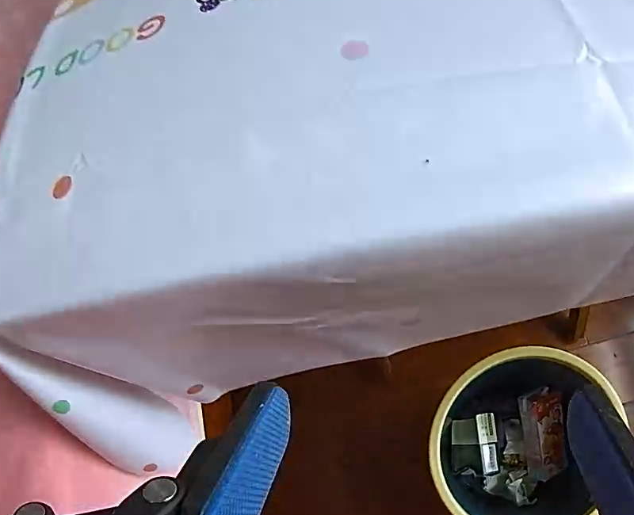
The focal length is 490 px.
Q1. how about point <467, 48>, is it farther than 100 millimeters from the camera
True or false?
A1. True

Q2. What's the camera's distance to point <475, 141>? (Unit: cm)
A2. Roughly 19.0 centimeters from the viewpoint.

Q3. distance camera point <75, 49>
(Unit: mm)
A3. Approximately 292 millimeters.

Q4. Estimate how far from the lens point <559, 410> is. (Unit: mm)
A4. Point <559, 410> sits about 629 millimeters away.

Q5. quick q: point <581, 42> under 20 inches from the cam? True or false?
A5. True

